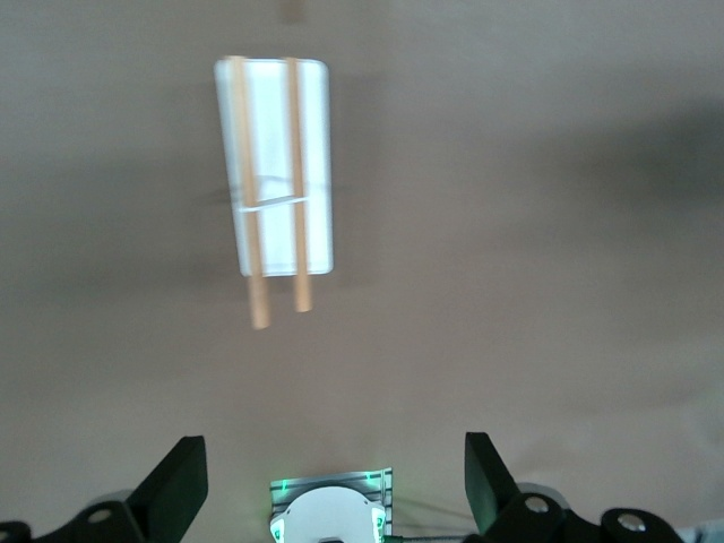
the spot at (114, 494) camera distance ... 0.635 metres
the spot at (705, 481) distance to camera ... 0.821 metres
measured distance the spot at (560, 230) to the spot at (605, 25) ... 0.234 metres
Euclidean the spot at (365, 221)–the spot at (348, 216) ... 0.021 metres
more distant: the spot at (560, 230) or the spot at (605, 25) ... The spot at (560, 230)
the spot at (348, 216) distance from viewpoint ... 0.524 metres
the spot at (365, 221) depth (from camera) ... 0.529 metres
